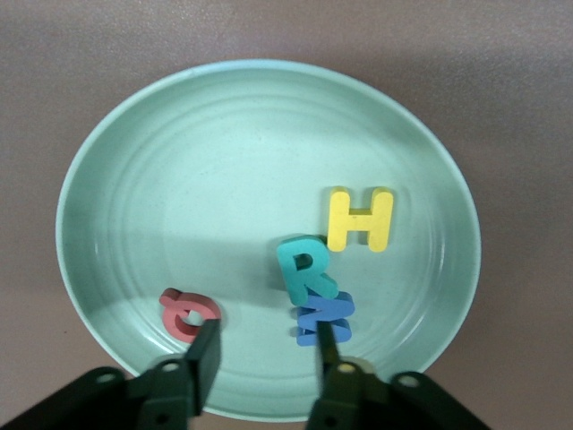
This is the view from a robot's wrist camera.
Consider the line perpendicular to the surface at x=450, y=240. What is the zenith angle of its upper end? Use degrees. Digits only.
52
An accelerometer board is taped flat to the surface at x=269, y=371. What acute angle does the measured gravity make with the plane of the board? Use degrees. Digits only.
65
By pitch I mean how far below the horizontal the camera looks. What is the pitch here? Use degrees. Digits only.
65
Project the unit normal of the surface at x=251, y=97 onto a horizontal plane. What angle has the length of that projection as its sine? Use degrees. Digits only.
39
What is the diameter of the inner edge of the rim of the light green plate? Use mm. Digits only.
187
